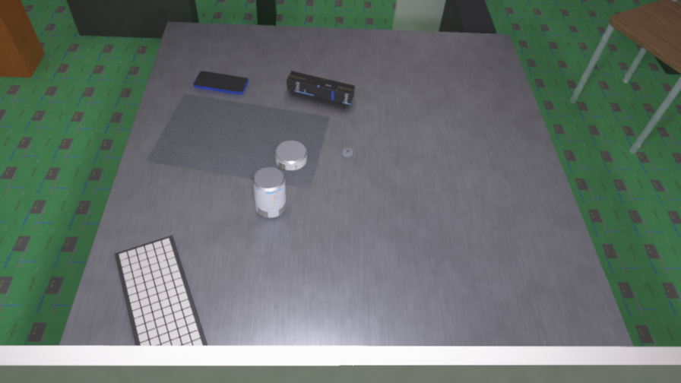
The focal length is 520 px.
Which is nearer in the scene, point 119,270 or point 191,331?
point 191,331

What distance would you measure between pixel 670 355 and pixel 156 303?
0.914m

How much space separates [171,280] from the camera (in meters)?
1.126

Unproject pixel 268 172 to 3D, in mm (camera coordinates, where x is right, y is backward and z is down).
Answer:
(-169, -1214, -44)

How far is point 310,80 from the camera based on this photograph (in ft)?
5.081

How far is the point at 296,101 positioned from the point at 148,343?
809 mm

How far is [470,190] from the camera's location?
1361mm

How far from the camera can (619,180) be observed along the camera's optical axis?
7.351 ft

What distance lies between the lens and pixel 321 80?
1.554 metres

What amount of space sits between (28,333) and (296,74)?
1.193 metres

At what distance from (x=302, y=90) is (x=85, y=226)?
1.016 metres

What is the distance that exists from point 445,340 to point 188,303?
54.7 cm

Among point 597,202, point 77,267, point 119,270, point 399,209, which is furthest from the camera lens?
point 597,202

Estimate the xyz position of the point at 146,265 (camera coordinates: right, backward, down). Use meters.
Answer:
(-0.430, -1.145, 0.164)

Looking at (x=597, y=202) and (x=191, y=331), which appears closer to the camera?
(x=191, y=331)

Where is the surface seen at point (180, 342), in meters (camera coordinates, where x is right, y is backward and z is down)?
(-0.321, -1.038, 0.303)

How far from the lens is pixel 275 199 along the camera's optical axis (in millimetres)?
1214

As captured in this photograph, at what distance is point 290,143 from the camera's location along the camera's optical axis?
138.4cm

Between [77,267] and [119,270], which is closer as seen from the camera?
[119,270]

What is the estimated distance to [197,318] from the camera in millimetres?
1075

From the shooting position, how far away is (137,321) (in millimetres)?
1061

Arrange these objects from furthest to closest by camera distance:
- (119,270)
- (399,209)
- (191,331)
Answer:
(399,209) → (119,270) → (191,331)

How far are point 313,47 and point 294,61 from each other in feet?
0.323
